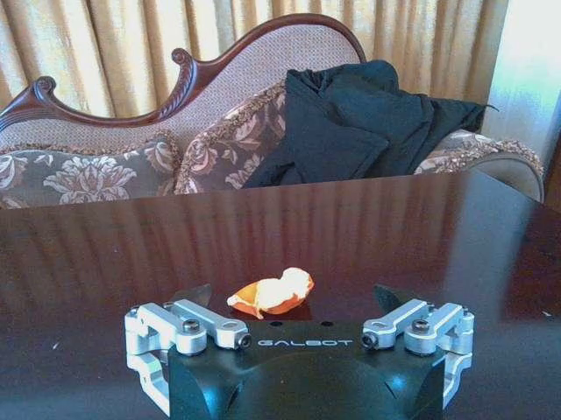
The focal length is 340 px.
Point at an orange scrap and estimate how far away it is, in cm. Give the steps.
Location: (273, 293)
Endpoints: (238, 310), (312, 280)
Span in the image = √((312 − 238)² + (310 − 280)²) = 80 px
Actual span ≈ 5.4 cm
Distance from the camera = focal length × actual span / span in the image = 340 × 5.4 / 80 = 23.0 cm
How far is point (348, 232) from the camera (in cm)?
32.1
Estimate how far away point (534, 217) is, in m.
0.33
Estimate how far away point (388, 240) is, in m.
0.31
